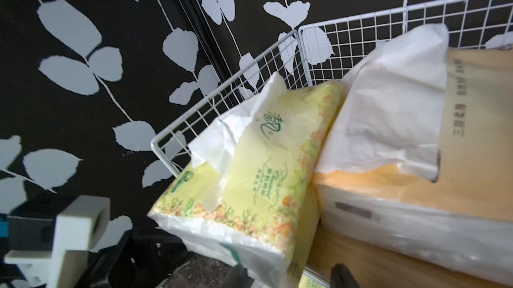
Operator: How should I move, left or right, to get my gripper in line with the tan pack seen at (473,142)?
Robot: Right.
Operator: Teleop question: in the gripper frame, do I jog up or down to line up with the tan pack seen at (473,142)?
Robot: Up.
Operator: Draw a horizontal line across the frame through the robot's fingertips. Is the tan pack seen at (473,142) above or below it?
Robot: Above.
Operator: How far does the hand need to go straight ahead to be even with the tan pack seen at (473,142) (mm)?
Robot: 17 mm.
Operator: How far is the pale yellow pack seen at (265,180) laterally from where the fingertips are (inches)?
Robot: 0.4 in to the left.
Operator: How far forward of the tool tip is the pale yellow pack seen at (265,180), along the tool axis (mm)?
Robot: 22 mm.
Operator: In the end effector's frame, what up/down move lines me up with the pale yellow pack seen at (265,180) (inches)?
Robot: 1.2 in up.
